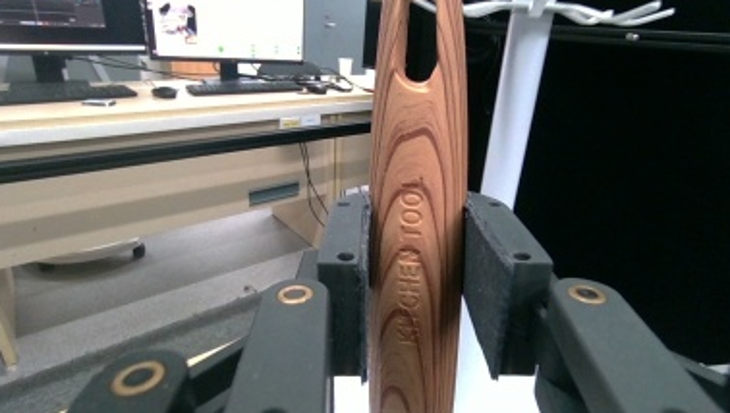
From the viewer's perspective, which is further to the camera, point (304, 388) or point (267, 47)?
point (267, 47)

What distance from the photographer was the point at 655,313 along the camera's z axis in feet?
3.53

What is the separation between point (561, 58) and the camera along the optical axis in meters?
1.14

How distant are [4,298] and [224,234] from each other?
35.50 inches

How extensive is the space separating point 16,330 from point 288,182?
3.540 feet

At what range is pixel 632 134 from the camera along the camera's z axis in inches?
40.84

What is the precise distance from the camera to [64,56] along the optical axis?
1.48 metres

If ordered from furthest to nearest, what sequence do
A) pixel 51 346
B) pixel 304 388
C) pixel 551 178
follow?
pixel 51 346, pixel 551 178, pixel 304 388

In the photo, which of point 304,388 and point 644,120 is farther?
point 644,120

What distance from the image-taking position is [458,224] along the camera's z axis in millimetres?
98

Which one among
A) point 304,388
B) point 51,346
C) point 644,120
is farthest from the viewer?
point 51,346

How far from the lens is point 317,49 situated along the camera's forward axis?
15.830 ft

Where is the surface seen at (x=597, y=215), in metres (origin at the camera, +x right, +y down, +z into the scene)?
(0.646, 0.024, 1.149)

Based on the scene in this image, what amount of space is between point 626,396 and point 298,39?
2.02 m

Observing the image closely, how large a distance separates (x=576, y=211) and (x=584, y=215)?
2.4 centimetres

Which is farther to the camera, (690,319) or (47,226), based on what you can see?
(47,226)

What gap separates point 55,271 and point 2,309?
492mm

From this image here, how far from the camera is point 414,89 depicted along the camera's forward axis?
0.09 m

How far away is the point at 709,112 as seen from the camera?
0.91 meters

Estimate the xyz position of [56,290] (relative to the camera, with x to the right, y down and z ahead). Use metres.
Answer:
(-1.232, 0.336, 1.683)

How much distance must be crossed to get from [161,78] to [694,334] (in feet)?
6.96

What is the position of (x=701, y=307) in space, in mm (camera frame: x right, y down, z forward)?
(815, 245, 993)

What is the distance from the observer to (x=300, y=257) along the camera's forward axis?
199.2cm
